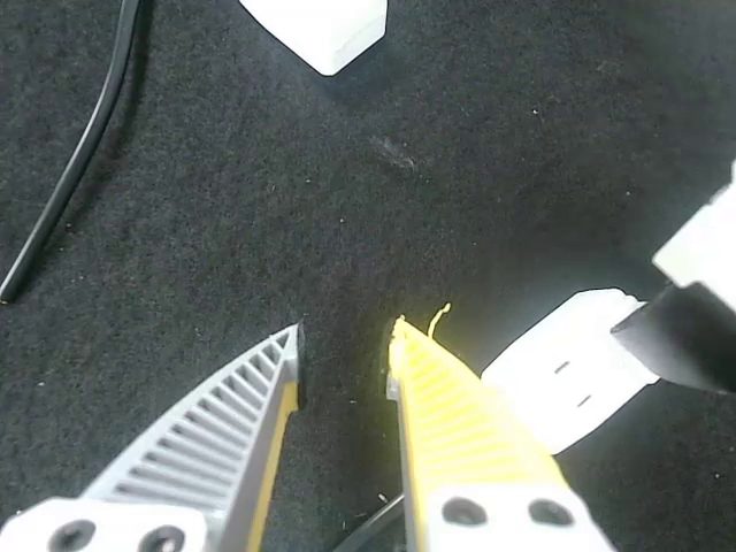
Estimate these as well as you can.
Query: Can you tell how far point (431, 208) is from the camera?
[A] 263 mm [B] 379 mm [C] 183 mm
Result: [C]
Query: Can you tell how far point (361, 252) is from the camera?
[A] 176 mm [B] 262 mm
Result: [A]
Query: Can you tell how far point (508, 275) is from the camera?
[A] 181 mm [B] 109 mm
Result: [A]
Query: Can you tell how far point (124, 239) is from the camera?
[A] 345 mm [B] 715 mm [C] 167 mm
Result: [C]
